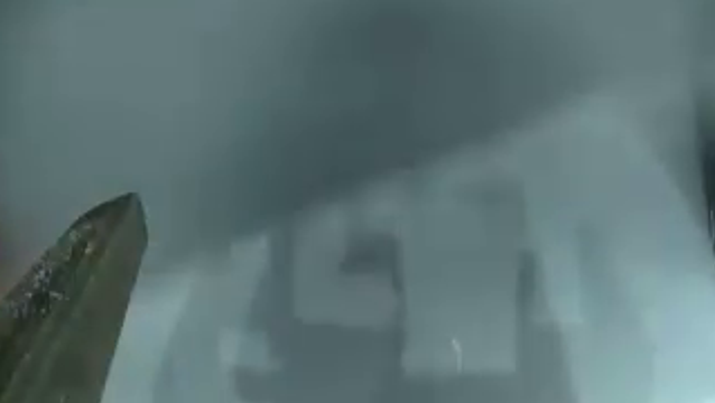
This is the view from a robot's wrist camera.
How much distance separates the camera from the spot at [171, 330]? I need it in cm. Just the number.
24.9

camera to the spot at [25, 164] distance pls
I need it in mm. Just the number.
287

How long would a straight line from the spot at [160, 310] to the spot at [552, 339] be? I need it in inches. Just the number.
5.3

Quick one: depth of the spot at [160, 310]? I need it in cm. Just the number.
25.4

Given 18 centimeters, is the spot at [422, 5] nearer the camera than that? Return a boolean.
False

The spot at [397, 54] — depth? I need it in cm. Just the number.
29.0

